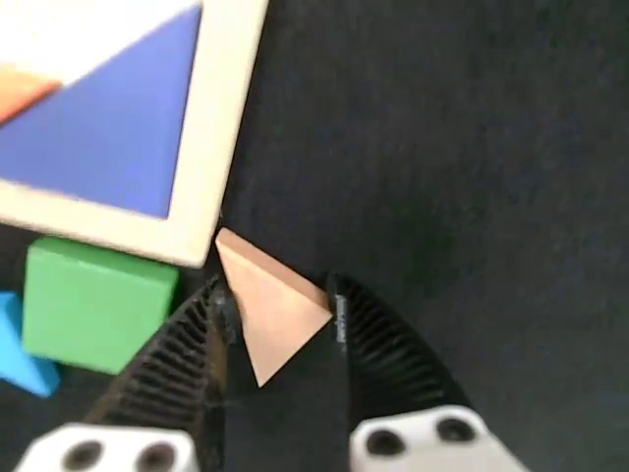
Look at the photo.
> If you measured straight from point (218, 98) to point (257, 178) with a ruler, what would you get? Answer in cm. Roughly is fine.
2
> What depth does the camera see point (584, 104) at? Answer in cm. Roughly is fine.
11
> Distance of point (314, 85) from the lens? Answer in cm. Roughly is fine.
10
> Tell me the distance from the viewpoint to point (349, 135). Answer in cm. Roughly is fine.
11
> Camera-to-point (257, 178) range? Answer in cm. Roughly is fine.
11
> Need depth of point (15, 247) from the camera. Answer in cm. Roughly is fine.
12
